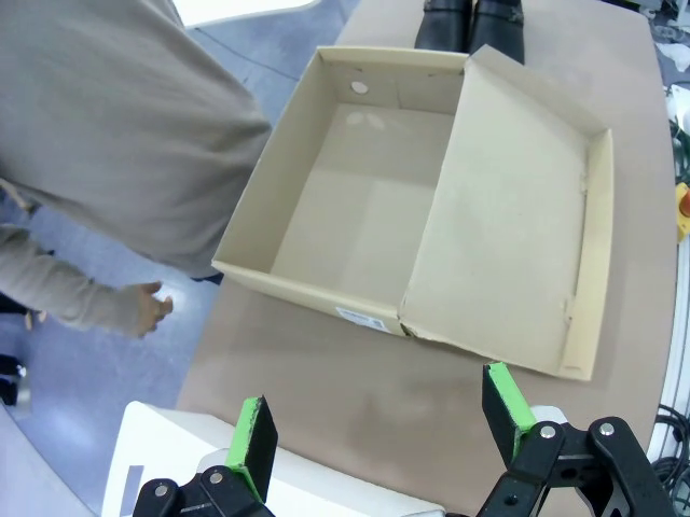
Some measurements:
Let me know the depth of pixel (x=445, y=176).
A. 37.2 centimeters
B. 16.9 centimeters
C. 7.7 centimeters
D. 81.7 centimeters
A. 37.2 centimeters

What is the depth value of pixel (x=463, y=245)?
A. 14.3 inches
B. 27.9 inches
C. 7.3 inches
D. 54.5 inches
A. 14.3 inches

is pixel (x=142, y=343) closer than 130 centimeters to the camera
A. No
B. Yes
A. No

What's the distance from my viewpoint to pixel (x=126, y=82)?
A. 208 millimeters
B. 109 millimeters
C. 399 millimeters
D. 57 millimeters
C. 399 millimeters

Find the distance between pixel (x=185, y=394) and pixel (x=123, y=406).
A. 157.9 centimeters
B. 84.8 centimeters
A. 157.9 centimeters

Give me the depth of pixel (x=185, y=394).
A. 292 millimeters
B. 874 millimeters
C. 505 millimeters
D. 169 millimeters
C. 505 millimeters

